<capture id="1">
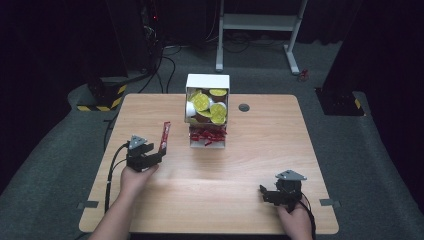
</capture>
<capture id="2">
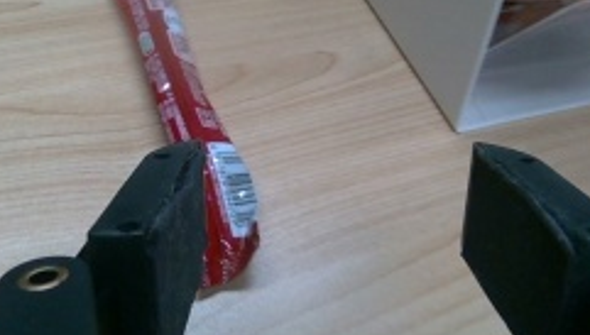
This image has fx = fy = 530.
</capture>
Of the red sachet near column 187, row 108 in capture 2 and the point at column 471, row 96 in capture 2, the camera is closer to the red sachet near column 187, row 108 in capture 2.
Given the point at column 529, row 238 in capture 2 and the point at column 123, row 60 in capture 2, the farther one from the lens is the point at column 123, row 60 in capture 2.
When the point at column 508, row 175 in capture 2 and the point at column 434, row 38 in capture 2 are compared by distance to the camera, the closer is the point at column 508, row 175 in capture 2.
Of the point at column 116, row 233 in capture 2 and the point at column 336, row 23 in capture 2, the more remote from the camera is the point at column 336, row 23 in capture 2.
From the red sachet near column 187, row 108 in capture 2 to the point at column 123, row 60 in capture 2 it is 5cm.
